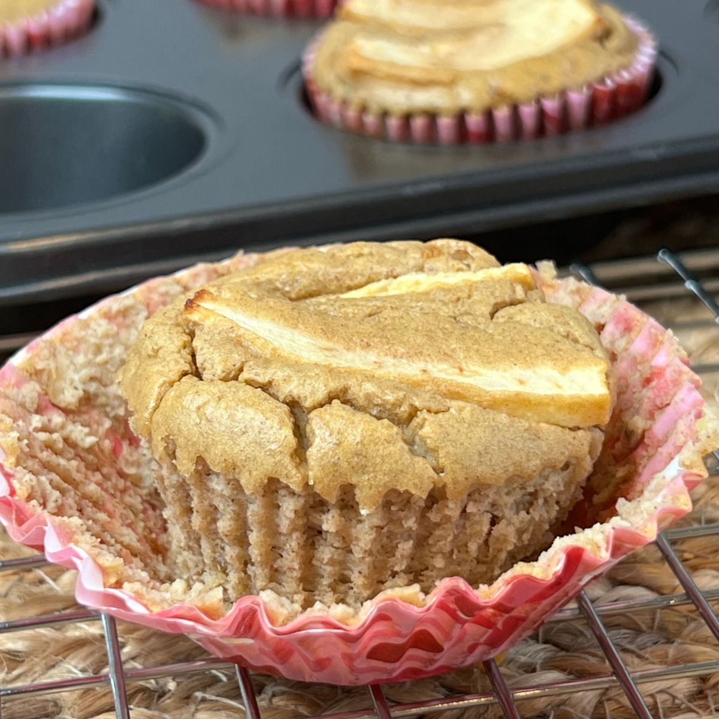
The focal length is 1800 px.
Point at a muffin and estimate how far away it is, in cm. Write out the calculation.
Location: (366, 420)
Edge pixels: (147, 441), (610, 395)
Apparent size = √((610 − 147)² + (441 − 395)²) = 465 px
Actual size ≈ 6.6 cm
Depth = focal length × actual size ÷ apparent size = 1800 × 6.6 ÷ 465 = 25.5 cm
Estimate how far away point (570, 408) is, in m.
0.251
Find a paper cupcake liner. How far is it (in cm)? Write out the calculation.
Location: (504, 118)
Edge pixels: (323, 121), (647, 92)
Apparent size = √((647 − 323)² + (121 − 92)²) = 325 px
Actual size ≈ 6.6 cm
Depth = focal length × actual size ÷ apparent size = 1800 × 6.6 ÷ 325 = 36.6 cm
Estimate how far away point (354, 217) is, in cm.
34.3
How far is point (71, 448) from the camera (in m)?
0.274
